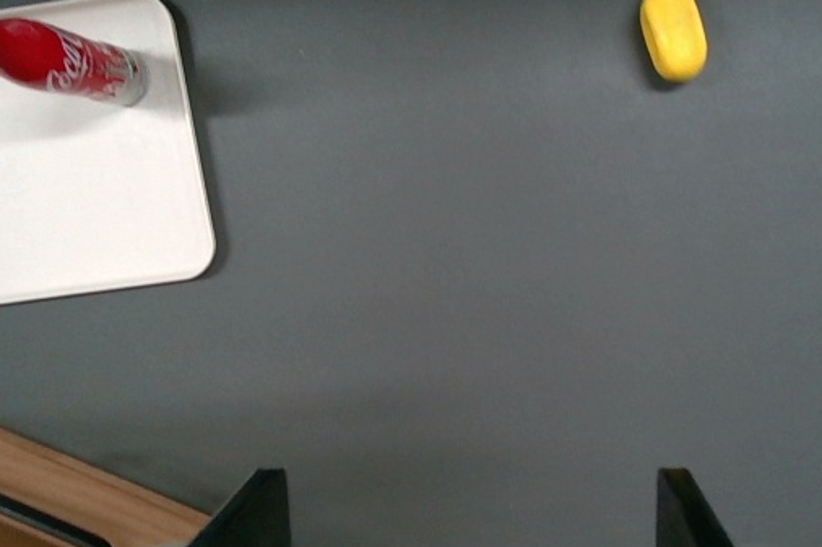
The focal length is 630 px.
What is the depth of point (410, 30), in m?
0.56
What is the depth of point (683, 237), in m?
0.58
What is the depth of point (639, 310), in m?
0.59
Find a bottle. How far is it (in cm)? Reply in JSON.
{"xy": [33, 54], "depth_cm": 45.1}
